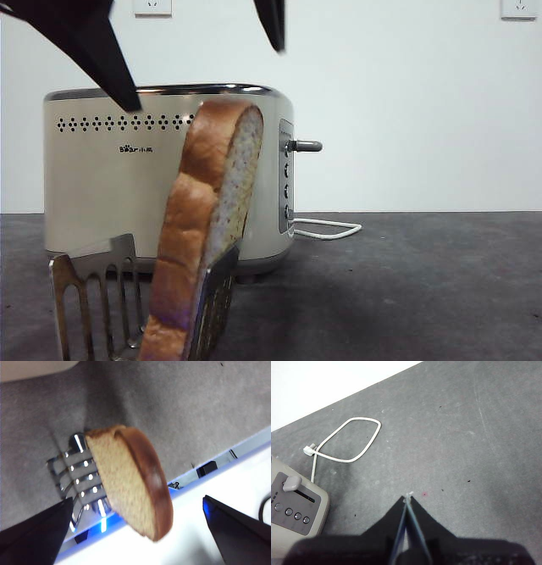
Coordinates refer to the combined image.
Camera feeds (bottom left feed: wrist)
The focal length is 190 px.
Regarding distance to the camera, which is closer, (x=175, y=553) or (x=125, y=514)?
(x=125, y=514)

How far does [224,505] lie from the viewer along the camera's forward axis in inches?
4.41

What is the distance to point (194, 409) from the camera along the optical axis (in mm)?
294

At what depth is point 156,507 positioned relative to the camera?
14.2 centimetres

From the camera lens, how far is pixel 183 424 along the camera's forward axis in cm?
29.2

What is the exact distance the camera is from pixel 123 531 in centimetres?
28.5

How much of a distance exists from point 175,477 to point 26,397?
0.745 feet

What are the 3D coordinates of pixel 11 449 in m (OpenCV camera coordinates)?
(-0.155, -0.017, 0.235)

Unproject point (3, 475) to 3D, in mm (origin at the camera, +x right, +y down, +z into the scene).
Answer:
(-166, 16, 236)

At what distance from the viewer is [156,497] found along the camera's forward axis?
14.0cm

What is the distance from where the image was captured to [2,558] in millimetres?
72

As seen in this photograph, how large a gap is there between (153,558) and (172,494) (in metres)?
0.104

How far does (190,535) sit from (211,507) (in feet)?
0.716

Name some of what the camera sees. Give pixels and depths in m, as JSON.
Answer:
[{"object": "rack", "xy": [72, 467], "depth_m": 0.255}]

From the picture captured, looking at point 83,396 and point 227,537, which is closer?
point 227,537

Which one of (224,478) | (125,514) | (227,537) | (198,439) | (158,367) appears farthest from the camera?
(224,478)

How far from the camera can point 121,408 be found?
0.265m

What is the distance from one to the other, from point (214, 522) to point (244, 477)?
254mm
